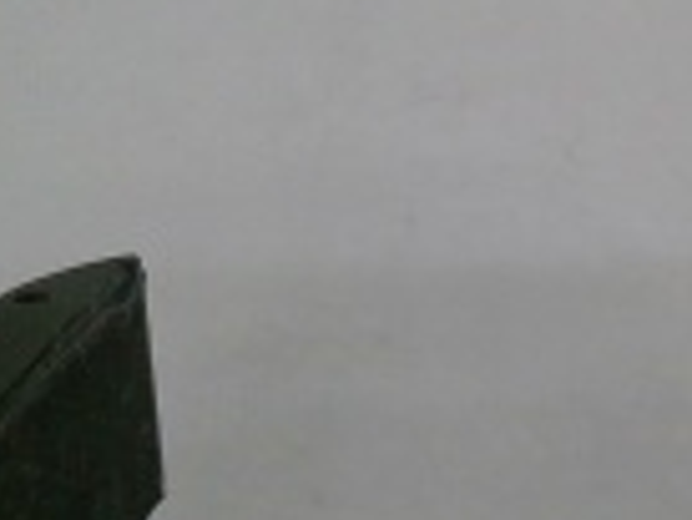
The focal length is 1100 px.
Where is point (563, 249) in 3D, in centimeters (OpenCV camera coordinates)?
(3.5, -0.2, 17.5)

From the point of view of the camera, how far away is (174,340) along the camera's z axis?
0.171 m

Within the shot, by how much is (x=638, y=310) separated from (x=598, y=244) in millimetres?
15

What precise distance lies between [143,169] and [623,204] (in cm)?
8.3

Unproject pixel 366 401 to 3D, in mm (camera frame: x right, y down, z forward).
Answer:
(3, 21, 159)

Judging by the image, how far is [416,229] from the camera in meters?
0.181

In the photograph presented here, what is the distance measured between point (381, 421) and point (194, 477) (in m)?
0.027

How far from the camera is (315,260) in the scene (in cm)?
17.9

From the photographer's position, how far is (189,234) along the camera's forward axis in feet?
0.608

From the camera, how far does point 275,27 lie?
0.220 metres

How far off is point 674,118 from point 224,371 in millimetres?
92

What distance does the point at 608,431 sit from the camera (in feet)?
0.497

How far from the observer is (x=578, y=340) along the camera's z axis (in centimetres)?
16.3

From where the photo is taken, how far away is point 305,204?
7.37 inches

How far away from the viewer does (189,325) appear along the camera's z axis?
0.172 meters

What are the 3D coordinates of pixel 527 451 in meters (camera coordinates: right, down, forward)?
(0.026, 0.027, 0.151)

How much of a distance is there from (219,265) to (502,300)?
0.046 meters

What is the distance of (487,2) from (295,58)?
4.0cm
